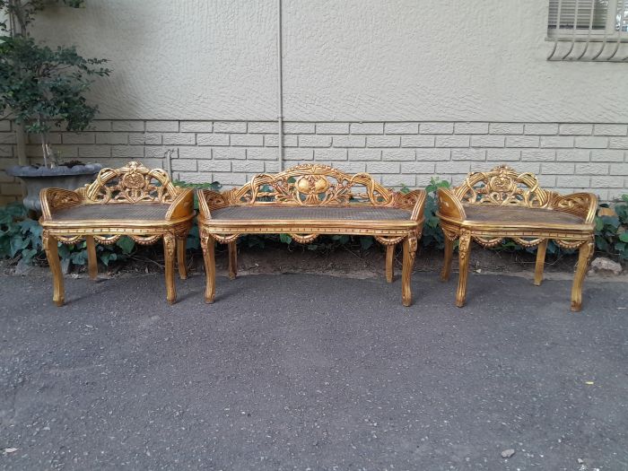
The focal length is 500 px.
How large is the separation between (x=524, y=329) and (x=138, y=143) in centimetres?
400

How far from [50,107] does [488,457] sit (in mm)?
4202

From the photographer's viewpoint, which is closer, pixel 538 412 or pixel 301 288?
pixel 538 412

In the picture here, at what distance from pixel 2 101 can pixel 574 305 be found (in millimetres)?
4858

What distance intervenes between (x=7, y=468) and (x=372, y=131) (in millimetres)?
4078

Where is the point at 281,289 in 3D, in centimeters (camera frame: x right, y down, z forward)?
(-27, 44, 411)

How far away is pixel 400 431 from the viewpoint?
88.2 inches

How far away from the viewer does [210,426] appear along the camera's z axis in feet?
7.43

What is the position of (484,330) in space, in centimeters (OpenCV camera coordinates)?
(114, 64, 335)

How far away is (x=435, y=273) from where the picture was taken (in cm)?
461

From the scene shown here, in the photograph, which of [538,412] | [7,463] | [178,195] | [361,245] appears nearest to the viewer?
[7,463]

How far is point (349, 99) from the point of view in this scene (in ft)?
16.4

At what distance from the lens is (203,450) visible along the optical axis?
2.10 meters

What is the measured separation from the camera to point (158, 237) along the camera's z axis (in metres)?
3.58

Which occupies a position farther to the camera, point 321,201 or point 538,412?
point 321,201

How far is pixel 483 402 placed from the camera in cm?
248

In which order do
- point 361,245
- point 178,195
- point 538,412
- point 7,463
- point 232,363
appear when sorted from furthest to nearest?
1. point 361,245
2. point 178,195
3. point 232,363
4. point 538,412
5. point 7,463

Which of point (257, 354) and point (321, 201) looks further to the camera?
point (321, 201)

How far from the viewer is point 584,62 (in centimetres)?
490

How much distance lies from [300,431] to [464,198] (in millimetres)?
2669

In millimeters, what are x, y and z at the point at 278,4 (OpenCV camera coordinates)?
(-342, -2233, 4828)

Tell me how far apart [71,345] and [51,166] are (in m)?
2.21

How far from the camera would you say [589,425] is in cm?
229
